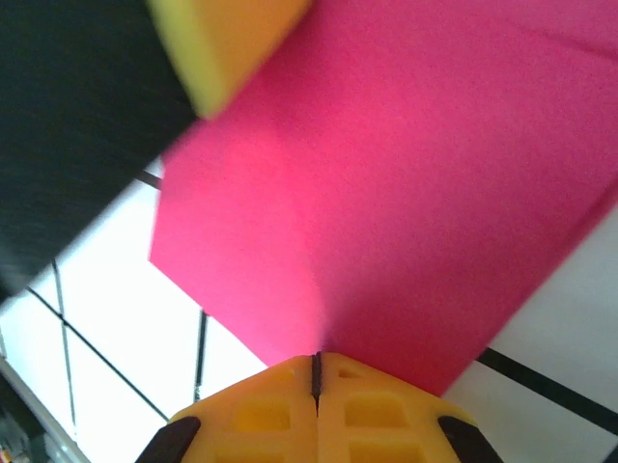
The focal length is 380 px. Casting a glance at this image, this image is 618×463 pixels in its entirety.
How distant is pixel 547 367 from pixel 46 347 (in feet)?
0.83

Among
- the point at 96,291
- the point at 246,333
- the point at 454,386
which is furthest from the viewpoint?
the point at 96,291

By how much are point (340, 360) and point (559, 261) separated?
47mm

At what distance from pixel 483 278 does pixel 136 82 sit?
0.06 metres

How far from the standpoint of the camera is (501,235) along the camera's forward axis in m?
0.06

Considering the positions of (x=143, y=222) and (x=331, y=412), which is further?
(x=143, y=222)

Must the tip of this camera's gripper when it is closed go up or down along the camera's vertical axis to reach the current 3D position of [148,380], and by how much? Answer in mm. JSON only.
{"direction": "down", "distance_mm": 25}

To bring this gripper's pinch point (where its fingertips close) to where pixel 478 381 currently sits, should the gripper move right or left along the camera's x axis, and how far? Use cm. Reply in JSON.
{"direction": "right", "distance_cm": 3.1}

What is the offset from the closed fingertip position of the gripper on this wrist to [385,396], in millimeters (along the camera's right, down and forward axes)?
(12, -5, -23)

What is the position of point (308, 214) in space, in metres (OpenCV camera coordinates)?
(0.000, -0.005, 0.086)

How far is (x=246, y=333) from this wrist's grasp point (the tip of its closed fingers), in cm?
2.7

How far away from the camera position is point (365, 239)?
8.0 cm

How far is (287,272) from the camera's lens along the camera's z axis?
3.73 inches

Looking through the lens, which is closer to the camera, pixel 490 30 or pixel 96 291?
pixel 490 30

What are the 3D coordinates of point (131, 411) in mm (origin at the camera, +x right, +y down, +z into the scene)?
(-82, 82, 175)

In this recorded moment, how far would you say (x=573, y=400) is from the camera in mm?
65

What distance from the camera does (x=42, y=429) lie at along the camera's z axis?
0.27m

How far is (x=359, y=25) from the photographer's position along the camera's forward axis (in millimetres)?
67

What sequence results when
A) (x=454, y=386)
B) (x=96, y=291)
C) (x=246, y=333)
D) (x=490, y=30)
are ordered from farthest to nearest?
(x=96, y=291), (x=246, y=333), (x=454, y=386), (x=490, y=30)

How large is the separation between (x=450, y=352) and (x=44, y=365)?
0.831 ft

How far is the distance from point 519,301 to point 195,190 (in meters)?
0.08

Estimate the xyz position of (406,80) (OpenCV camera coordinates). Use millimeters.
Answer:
(17, -27, 66)

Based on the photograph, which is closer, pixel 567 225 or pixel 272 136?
pixel 567 225

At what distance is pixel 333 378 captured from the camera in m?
0.08

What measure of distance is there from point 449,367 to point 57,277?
18.4 cm

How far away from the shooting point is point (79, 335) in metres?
0.19

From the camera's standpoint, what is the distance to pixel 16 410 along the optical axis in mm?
276
